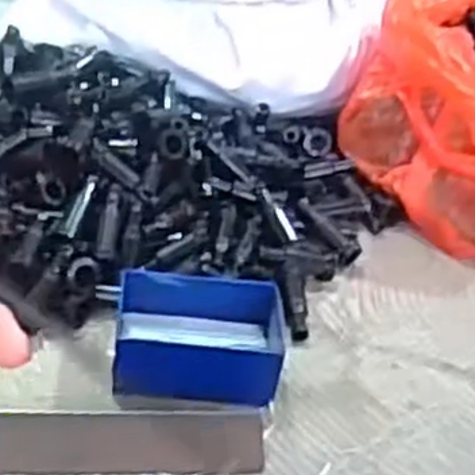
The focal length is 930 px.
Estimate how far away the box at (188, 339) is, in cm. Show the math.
Opposite edges: (115, 338), (286, 338)
Actual size ≈ 11.5 cm
Size in pixels = 286 - 115 = 171 px
Depth = focal length · actual size / size in pixels = 930 · 11.5 / 171 = 62.5 cm
